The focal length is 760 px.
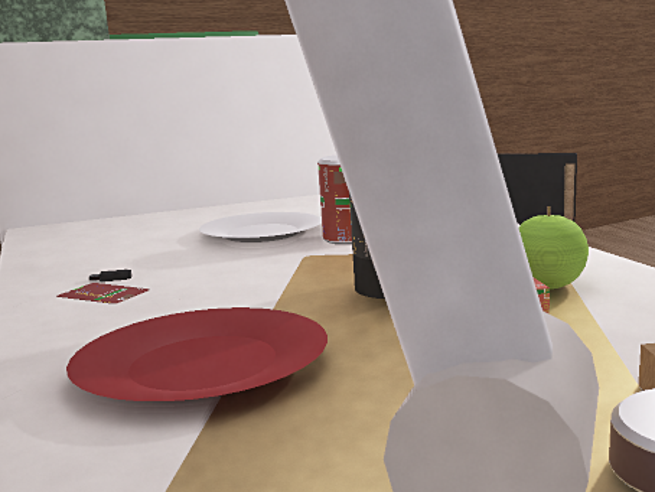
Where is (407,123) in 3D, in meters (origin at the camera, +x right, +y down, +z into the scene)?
(0.023, -0.035, 0.218)

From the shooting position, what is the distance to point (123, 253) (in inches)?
40.84

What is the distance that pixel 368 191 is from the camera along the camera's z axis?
0.751 ft

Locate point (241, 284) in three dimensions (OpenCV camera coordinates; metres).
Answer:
(-0.094, 0.044, 0.851)

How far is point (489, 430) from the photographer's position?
0.716 ft

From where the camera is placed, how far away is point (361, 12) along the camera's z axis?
215mm

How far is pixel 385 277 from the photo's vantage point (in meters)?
0.237

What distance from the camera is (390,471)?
234 millimetres

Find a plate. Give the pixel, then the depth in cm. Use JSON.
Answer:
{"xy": [196, 354], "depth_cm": 63.8}

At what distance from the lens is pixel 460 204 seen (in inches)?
8.69

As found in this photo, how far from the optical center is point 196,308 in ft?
2.553
